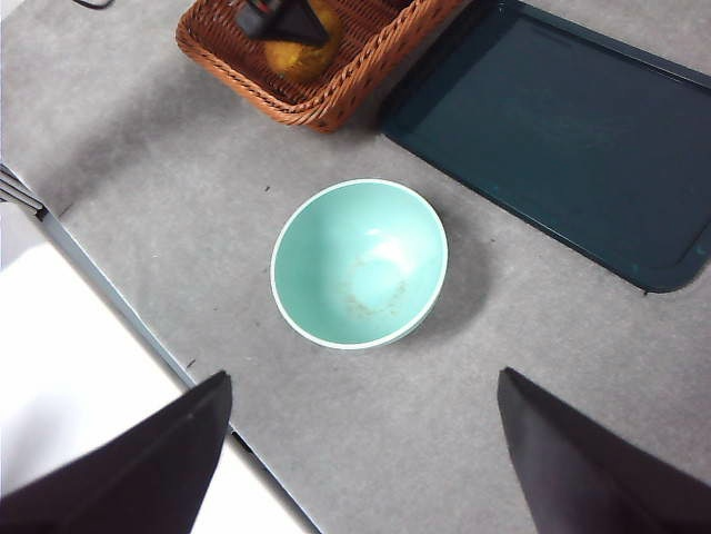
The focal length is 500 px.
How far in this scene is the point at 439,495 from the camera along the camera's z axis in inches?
12.31

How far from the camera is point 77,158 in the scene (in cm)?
50.6

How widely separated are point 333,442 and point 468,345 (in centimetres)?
11.3

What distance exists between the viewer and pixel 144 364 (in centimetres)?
40.1

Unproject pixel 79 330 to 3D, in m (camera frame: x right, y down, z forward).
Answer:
(-0.243, 0.056, 0.430)

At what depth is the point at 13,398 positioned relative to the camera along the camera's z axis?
1.382 ft

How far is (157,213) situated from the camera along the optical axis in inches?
17.87

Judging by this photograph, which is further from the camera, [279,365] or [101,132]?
[101,132]

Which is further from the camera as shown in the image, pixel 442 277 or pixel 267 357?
pixel 267 357

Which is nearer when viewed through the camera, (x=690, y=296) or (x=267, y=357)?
(x=690, y=296)

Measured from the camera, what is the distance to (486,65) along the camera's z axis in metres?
0.42

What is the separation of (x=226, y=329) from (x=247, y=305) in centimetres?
2.5

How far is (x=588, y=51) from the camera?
1.303 feet

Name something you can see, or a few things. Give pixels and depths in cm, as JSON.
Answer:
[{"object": "glossy black tray", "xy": [556, 134], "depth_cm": 37.9}, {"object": "bowl", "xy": [358, 264], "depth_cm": 38.3}, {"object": "yellowish fruit", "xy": [302, 50], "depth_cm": 42.0}]

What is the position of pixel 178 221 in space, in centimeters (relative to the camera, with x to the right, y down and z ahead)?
(-16.4, -3.8, 44.4)

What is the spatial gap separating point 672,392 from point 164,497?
1.006ft

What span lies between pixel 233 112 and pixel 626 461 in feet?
1.52

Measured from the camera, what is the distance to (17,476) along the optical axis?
39.4cm
